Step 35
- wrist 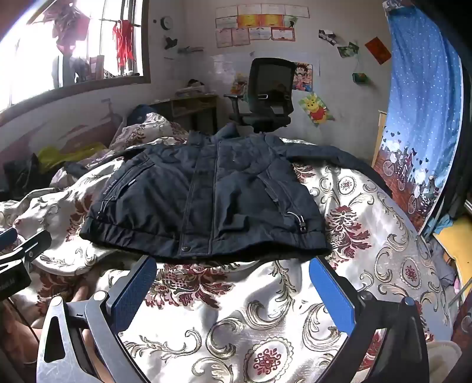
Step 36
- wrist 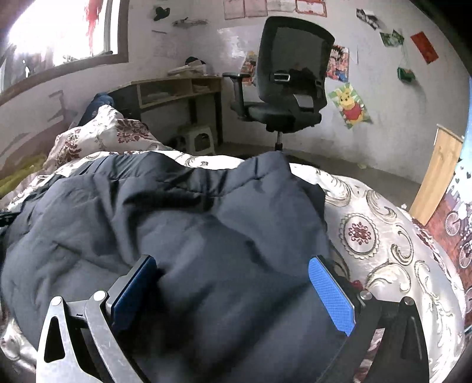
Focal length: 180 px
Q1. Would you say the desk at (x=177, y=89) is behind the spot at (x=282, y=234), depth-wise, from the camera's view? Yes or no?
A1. Yes

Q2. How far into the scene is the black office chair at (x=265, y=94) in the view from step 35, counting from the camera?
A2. 1180 mm

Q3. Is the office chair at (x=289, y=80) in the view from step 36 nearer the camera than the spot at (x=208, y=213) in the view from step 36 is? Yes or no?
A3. No

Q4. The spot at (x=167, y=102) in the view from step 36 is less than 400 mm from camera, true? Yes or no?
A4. No

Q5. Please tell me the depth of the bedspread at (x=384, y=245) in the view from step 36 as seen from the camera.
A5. 174 mm

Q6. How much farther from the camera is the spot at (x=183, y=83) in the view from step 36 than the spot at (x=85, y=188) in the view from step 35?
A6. 632 mm

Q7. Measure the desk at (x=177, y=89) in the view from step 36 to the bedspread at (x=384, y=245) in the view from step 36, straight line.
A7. 1235 mm

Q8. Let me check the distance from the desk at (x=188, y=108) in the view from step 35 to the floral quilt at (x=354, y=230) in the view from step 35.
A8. 1559 mm

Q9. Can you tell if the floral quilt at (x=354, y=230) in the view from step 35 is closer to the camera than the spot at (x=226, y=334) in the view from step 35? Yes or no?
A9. No

